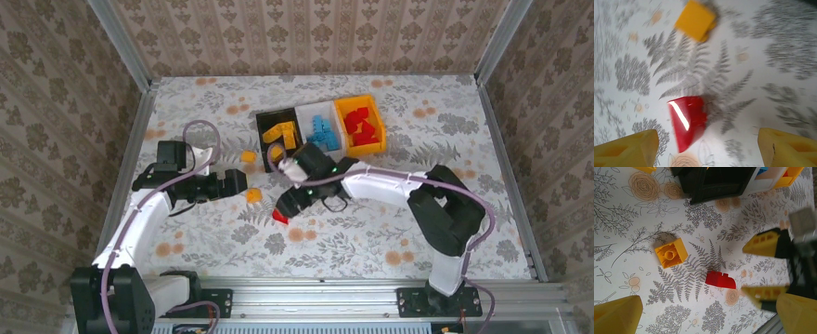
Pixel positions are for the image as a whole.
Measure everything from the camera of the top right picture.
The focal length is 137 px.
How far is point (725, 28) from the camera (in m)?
0.146
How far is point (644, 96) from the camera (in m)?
0.175
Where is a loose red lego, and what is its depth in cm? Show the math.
Location: (688, 120)
Opposite edges: (684, 96), (694, 141)
Apparent size = √((694 - 684)² + (141 - 96)²) = 46 px
Real size ≈ 4.2 cm
Depth = focal length × real size / apparent size = 137 × 4.2 / 46 = 12.5 cm
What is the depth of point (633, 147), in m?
0.067
